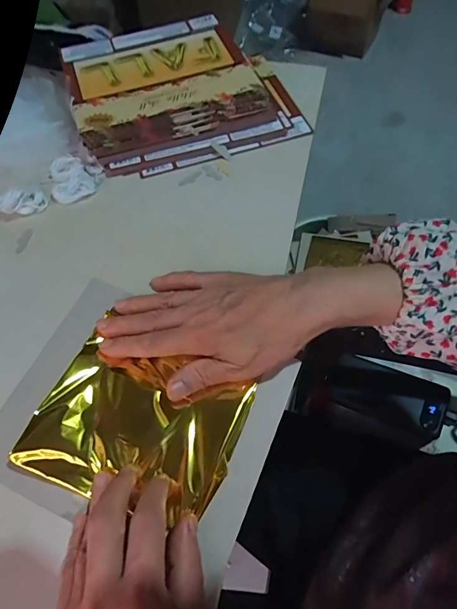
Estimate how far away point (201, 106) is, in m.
0.423
